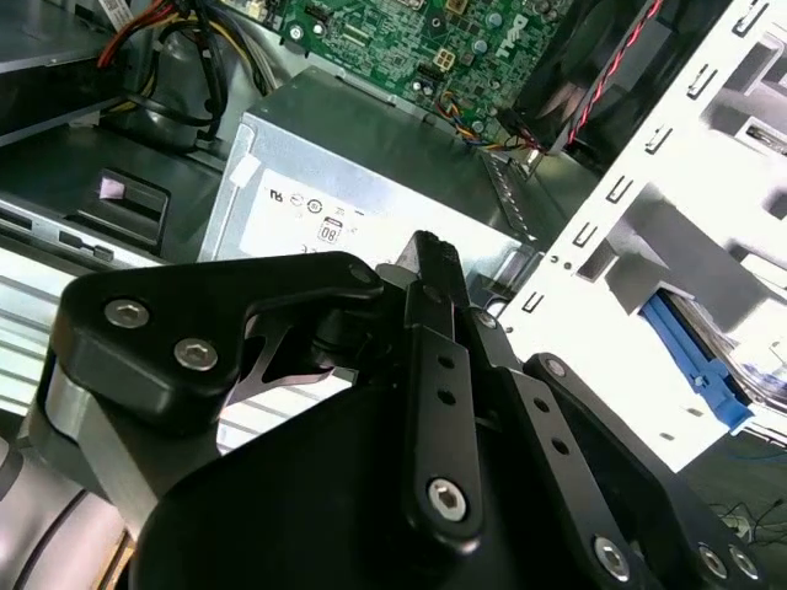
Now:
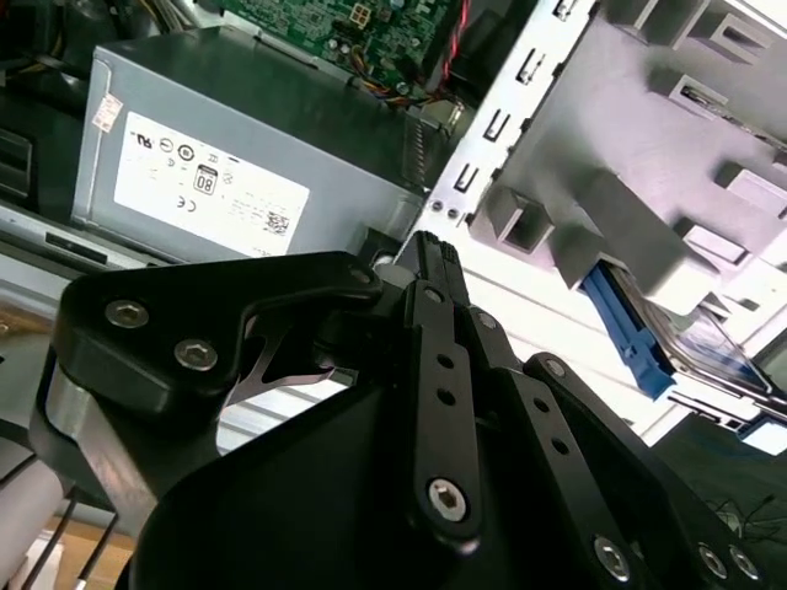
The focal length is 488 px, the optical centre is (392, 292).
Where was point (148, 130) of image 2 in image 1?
[281, 186]
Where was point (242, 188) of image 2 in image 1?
[364, 238]
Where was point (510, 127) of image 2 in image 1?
[632, 190]
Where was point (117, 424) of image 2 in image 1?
on the gripper
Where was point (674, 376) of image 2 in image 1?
[750, 407]
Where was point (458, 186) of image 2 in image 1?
[576, 241]
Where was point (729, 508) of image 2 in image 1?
[740, 511]
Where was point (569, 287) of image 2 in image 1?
[629, 312]
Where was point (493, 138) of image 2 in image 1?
[615, 200]
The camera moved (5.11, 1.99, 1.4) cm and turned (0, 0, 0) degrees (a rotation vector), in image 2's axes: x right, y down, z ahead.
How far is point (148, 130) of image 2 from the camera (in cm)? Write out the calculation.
In image 1: (281, 186)
Lens distortion: small
Corrected for the turn = (281, 186) rotated by (0, 0, 0) degrees = (281, 186)
Shift in x = 281 - 148 = 133 px
Pixels from centre = 281 - 392 = -111 px
Depth = (focal length · move right - pixels from centre · move ahead) / shift = (488 · 5.11 - (-111) · 1.4) / 133 = (2493.68 - (-155.4)) / 133 = 2649.08 / 133 = 19.9 cm
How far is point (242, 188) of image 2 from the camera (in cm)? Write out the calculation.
In image 1: (364, 238)
Lens distortion: small
Corrected for the turn = (364, 238) rotated by (0, 0, 0) degrees = (364, 238)
Shift in x = 364 - 242 = 122 px
Pixels from centre = 364 - 392 = -28 px
Depth = (focal length · move right - pixels from centre · move ahead) / shift = (488 · 5.11 - (-28) · 1.4) / 122 = (2493.68 - (-39.2)) / 122 = 2532.88 / 122 = 20.8 cm
